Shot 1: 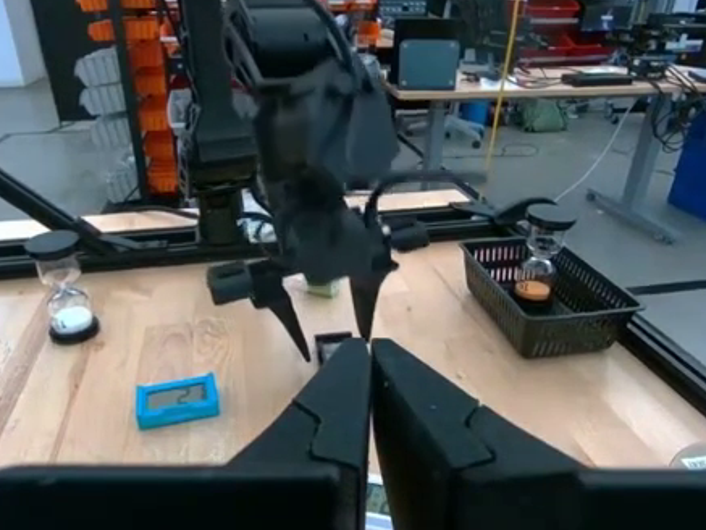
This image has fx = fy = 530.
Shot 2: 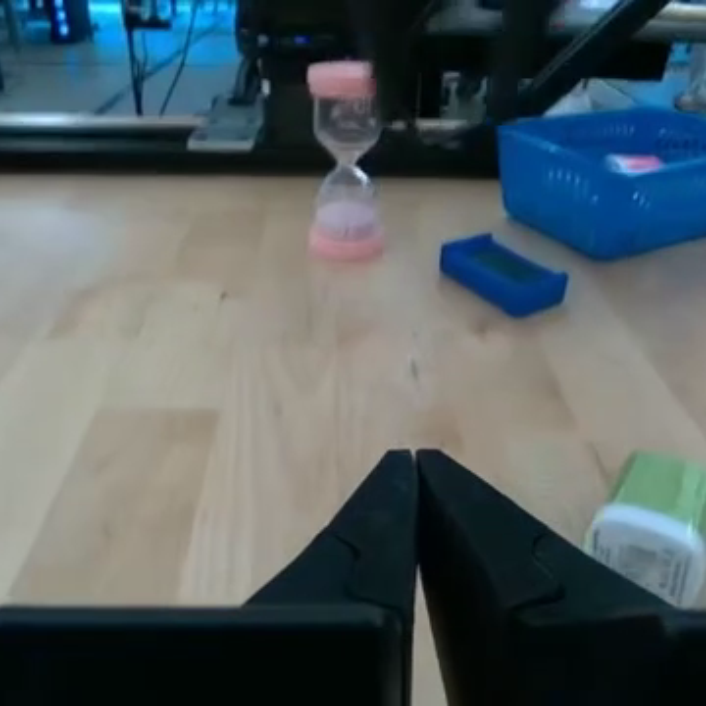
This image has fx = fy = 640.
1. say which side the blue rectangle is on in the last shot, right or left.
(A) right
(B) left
(A)
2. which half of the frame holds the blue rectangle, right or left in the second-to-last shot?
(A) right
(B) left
(B)
